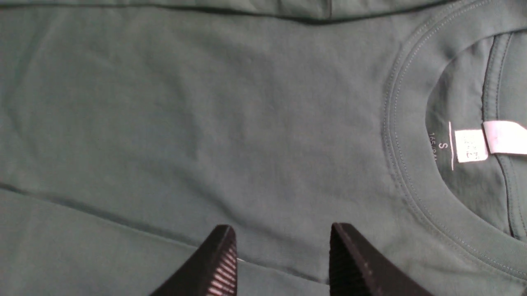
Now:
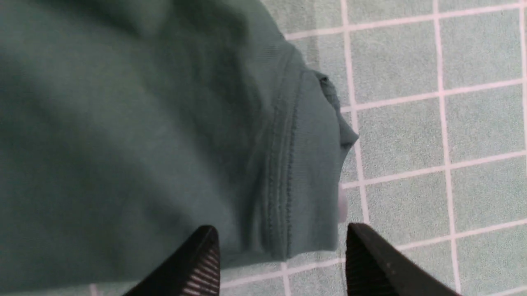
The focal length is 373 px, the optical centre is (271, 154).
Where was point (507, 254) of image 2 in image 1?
out of view
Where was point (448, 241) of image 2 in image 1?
out of view
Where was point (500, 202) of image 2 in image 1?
out of view
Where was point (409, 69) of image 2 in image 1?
out of view
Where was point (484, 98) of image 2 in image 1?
out of view
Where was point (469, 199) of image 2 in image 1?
out of view
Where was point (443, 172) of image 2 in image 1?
out of view
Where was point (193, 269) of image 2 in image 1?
on the gripper
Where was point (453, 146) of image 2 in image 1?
out of view
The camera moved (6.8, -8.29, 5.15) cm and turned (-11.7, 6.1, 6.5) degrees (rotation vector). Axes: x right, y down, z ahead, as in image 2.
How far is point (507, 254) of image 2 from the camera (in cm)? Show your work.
Same point in image 1: out of view, so can't triangulate
Depth ≈ 21.0 cm
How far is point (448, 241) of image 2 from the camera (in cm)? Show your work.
Same point in image 1: out of view, so can't triangulate
Depth ≈ 20.4 cm
